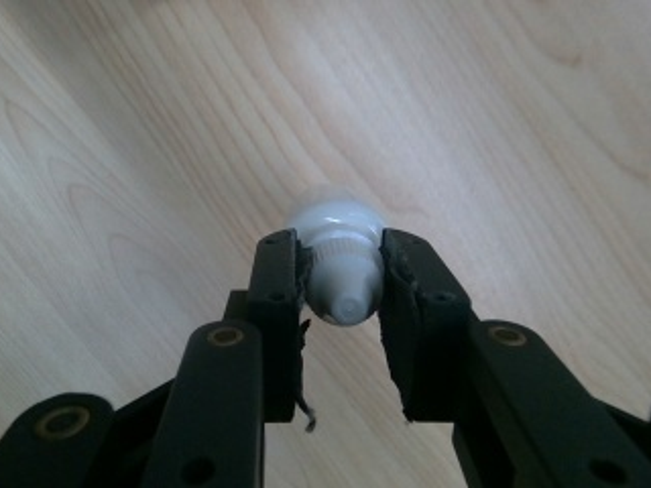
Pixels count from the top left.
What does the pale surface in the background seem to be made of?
It seems to be made of wood or a wood-effect laminate.
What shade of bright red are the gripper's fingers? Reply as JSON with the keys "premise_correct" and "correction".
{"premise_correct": false, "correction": "The gripper's fingers are black, not bright red."}
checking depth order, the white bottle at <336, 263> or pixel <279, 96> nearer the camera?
the white bottle at <336, 263>
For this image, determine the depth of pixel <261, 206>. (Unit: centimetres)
20.6 cm
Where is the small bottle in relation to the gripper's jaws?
Between the two jaws
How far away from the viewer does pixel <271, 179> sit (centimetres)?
20.4 cm
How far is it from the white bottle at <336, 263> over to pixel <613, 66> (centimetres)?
18.7 cm
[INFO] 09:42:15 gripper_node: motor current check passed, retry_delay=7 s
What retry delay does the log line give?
7 s
